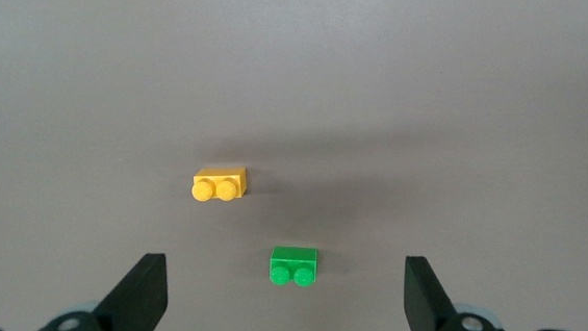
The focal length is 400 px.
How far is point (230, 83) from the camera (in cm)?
55.1
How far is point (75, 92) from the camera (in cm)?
55.7
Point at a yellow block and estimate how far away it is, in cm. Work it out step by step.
Pixel: (225, 184)
Edge pixels: (194, 184), (246, 184)
Span in pixels = 246 - 194 = 52 px
Physical span ≈ 6.6 cm
Depth = focal length · physical span / span in pixels = 400 · 6.6 / 52 = 50.8 cm
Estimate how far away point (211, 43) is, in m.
0.544
